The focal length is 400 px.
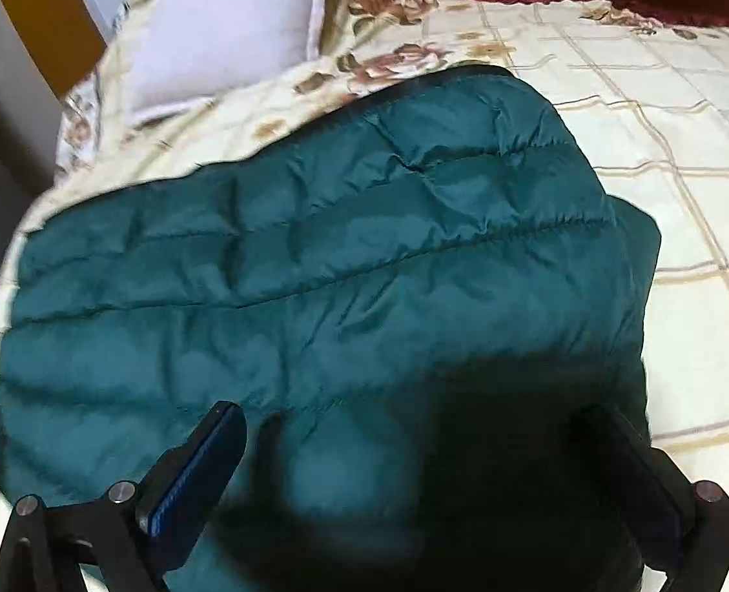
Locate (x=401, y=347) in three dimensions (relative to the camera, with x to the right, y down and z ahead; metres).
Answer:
(0.012, 0.017, 0.131)

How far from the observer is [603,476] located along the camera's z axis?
80 millimetres

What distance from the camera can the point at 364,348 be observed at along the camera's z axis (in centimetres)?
13.5

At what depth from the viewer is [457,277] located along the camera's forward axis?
0.430ft

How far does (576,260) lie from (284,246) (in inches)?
4.55

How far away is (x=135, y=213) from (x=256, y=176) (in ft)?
0.265

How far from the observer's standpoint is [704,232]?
18.5 centimetres

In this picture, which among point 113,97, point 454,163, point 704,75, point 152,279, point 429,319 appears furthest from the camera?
point 113,97

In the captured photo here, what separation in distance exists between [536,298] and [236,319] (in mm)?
114

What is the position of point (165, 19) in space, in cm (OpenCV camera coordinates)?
(-39.6, -51.5, 55.1)

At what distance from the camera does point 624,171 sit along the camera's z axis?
0.233 m

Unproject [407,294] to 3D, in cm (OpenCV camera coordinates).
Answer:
(1.5, -0.1, 13.5)

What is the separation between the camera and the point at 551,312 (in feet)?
0.385

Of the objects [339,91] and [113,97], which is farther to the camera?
[113,97]

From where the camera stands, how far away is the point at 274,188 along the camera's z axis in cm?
18.7

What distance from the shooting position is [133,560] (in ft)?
0.157

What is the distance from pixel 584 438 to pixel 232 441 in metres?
0.097

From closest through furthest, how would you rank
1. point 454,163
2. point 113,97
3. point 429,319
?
1. point 429,319
2. point 454,163
3. point 113,97

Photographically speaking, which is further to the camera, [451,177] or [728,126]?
[728,126]

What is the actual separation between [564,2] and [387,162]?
29.52 inches

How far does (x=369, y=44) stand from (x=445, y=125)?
0.585 metres

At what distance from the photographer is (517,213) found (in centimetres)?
13.3

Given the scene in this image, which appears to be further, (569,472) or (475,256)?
(475,256)
